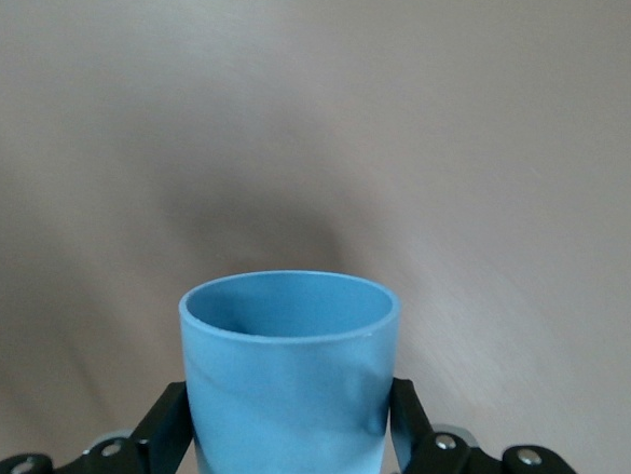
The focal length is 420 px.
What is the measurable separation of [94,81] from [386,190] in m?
0.20

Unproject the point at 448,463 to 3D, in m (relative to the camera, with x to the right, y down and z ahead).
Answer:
(0.032, 0.055, 0.100)

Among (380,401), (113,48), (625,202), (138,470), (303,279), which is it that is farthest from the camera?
(113,48)

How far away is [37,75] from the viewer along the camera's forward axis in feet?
0.89

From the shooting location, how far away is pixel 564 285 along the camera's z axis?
23.1 centimetres

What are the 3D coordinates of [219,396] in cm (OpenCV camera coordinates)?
(-3.0, 5.0, 12.8)

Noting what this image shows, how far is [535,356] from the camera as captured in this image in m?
0.23

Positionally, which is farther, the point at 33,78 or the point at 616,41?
the point at 33,78

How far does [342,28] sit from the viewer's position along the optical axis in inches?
9.83

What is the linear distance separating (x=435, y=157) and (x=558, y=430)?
16.8 centimetres

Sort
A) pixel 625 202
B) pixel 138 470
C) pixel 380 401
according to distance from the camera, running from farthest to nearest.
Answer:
pixel 625 202
pixel 380 401
pixel 138 470

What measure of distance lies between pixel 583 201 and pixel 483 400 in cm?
12.5

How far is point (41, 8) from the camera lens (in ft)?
0.89

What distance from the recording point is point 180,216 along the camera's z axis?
10.08 inches

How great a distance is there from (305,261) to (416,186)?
3.07 inches

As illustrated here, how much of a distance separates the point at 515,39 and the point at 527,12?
1.7 cm

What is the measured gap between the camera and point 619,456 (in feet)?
0.73

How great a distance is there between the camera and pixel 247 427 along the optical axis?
0.415 feet

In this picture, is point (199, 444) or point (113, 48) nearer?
point (199, 444)

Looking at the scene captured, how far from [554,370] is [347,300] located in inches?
5.41

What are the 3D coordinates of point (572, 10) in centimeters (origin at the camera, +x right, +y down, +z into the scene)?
(14.5, -12.8, 23.4)

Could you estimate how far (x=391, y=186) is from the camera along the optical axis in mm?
243

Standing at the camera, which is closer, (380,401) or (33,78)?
(380,401)
